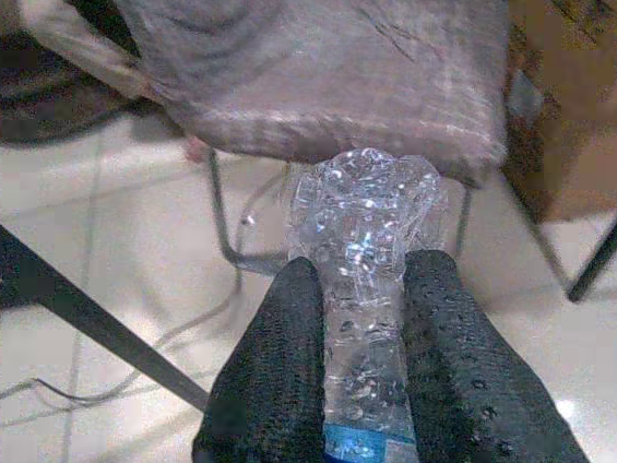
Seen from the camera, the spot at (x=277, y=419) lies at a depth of 5.9 cm.
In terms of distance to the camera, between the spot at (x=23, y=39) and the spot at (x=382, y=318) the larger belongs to the spot at (x=23, y=39).
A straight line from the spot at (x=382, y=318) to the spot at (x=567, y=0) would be 79.7 cm long.
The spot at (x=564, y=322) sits 78.4 cm from the camera.
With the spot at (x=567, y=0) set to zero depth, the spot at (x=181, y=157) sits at 44.1 cm.
